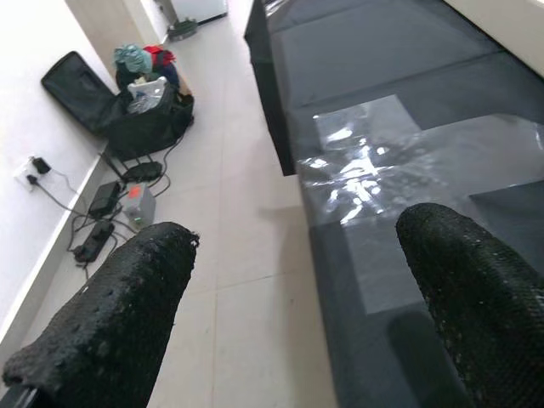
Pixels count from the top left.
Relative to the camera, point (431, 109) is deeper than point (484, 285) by 15.2cm.
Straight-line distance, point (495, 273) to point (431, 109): 18.1cm.
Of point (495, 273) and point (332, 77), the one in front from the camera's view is point (495, 273).
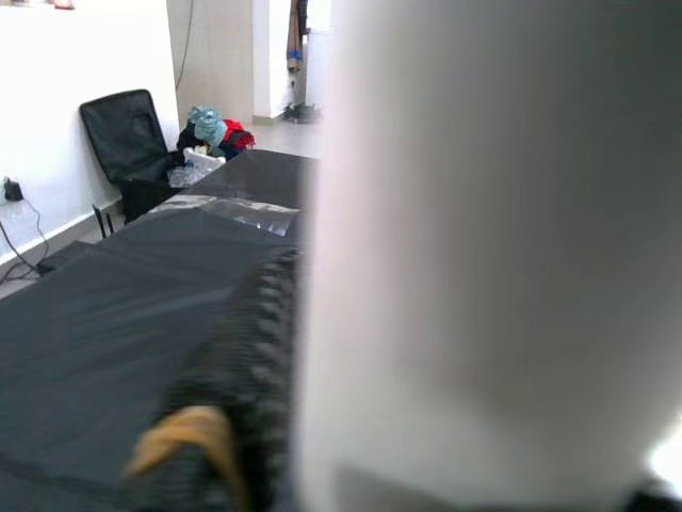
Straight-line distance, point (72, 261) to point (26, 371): 13.9cm.
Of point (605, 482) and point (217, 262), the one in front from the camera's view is point (605, 482).
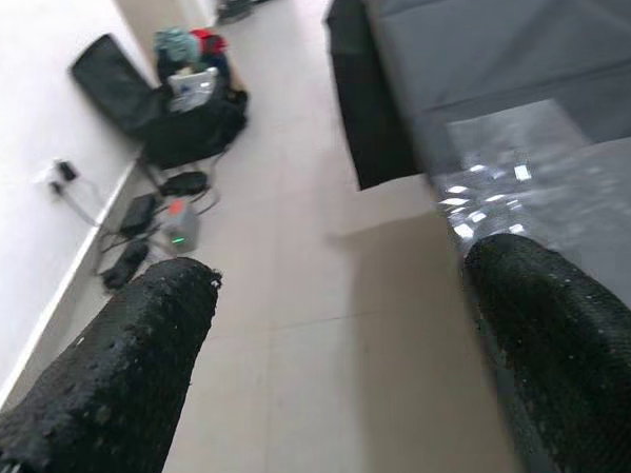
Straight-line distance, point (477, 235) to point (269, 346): 93.8cm.
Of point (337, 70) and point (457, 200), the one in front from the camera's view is point (457, 200).
